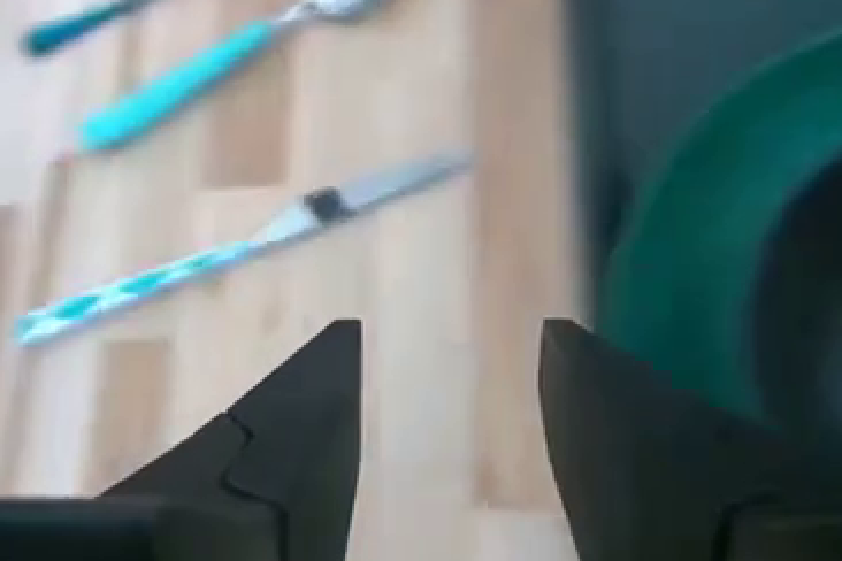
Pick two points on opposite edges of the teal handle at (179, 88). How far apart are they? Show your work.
Actual size: about 11.7 cm
Edge pixels: (81, 145), (276, 32)
Size in the image = sqrt((276 - 81)^2 + (145 - 32)^2) = 225 px
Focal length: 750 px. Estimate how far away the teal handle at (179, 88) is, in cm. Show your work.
Depth = focal length * actual size / size in the image = 750 * 11.7 / 225 = 39.0 cm
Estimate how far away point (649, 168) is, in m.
0.324
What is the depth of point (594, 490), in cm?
8.5
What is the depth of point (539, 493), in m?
0.295
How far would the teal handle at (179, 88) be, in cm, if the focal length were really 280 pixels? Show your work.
Depth = focal length * actual size / size in the image = 280 * 11.7 / 225 = 14.6 cm
